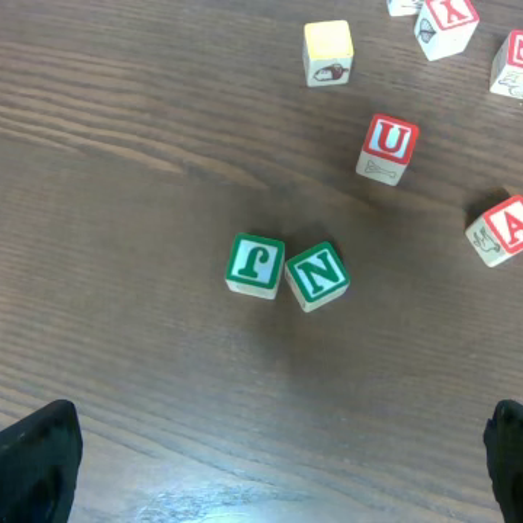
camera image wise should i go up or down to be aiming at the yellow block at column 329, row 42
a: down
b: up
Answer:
b
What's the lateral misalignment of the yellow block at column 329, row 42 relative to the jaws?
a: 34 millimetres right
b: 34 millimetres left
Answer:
a
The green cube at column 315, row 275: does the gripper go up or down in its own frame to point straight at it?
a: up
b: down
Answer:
b
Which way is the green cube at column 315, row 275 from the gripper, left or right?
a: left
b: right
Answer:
b
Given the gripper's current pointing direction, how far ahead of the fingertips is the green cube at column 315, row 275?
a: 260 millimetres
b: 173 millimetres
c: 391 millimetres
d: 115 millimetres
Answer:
b
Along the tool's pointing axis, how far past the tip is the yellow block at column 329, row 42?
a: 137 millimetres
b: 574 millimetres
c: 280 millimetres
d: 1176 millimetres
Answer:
c
